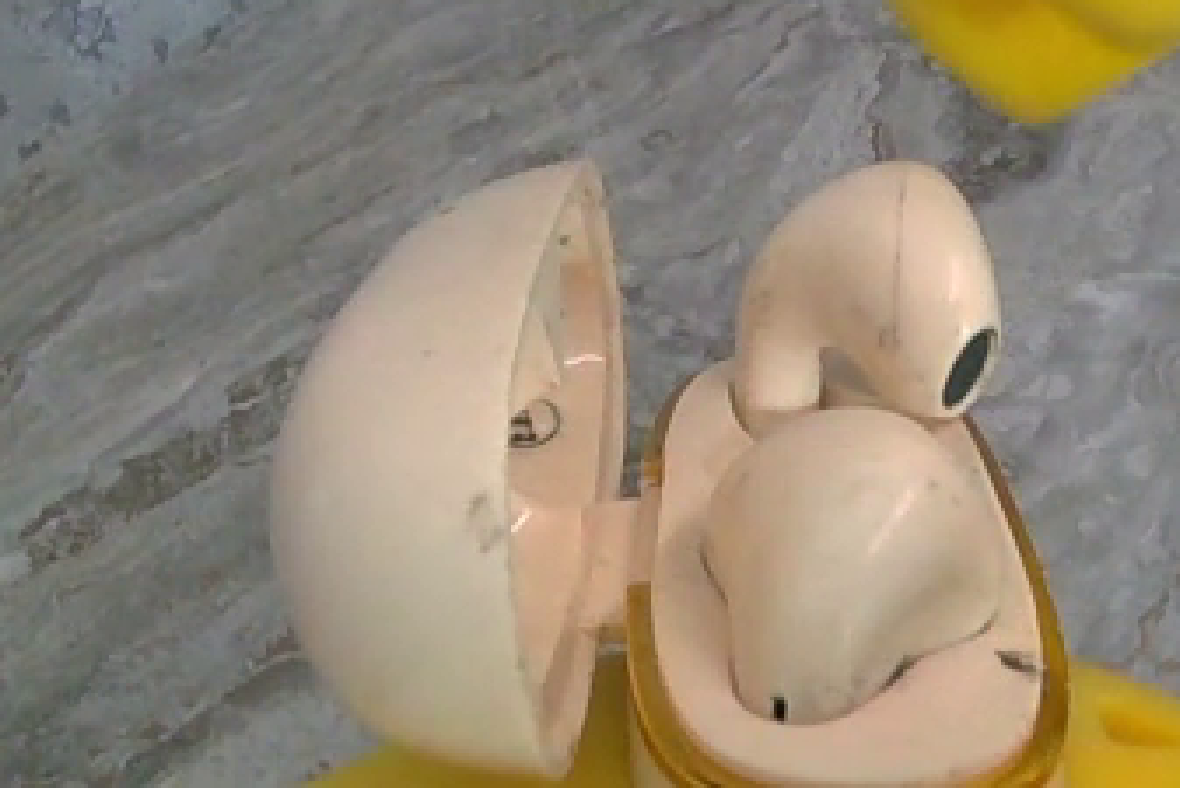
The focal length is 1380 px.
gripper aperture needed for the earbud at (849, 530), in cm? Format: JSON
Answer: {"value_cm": 1.4}
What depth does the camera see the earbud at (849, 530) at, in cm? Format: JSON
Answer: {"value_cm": 6.4}
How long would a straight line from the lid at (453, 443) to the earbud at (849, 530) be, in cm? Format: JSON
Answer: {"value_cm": 1.9}
